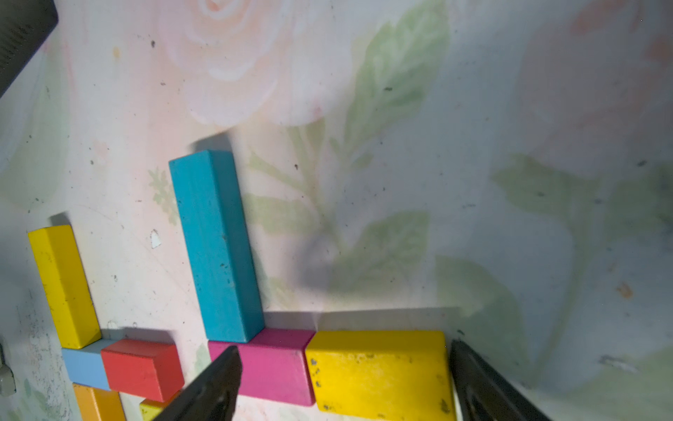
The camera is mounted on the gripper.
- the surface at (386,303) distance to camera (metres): 0.104
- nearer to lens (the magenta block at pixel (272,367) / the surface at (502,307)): surface at (502,307)
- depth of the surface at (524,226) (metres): 0.082
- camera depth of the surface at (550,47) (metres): 0.073
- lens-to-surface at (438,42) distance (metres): 0.083
